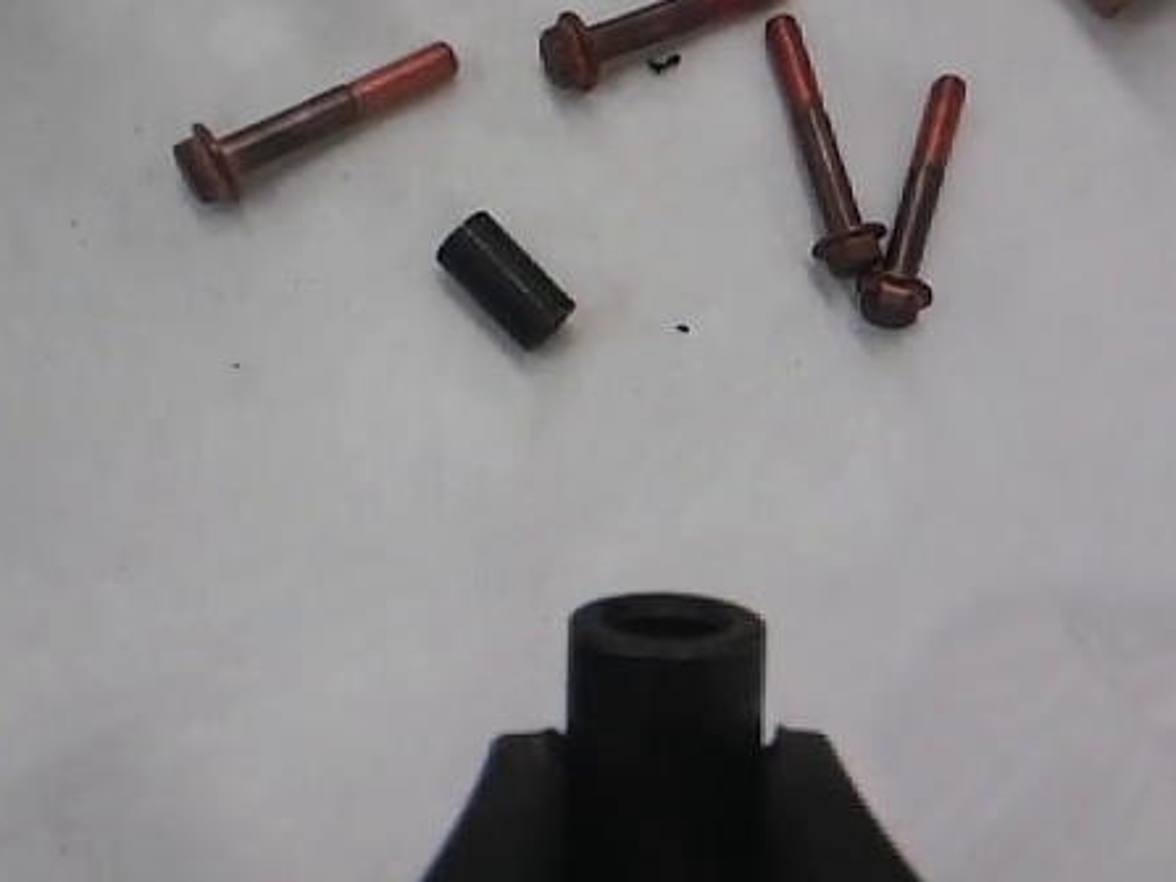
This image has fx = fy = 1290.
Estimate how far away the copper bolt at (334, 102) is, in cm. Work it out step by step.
Actual size ≈ 7.6 cm
Endpoints: (185, 177), (449, 45)
Apparent size = sqrt((449 - 185)^2 + (177 - 45)^2) = 295 px
Distance = focal length * actual size / apparent size = 1290 * 7.6 / 295 = 33.2 cm
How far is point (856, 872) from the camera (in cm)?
8.9
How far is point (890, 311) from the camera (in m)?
0.352
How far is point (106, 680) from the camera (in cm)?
31.3
